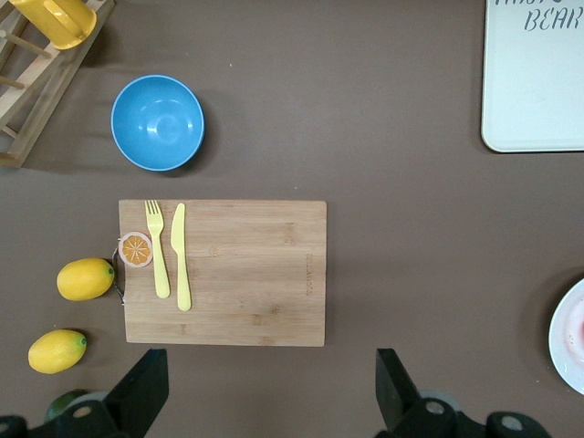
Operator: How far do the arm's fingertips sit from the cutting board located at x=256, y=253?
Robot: approx. 40cm
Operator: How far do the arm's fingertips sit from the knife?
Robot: approx. 43cm
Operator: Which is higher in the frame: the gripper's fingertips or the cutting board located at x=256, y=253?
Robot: the cutting board located at x=256, y=253
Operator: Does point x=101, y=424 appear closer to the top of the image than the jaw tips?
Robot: no
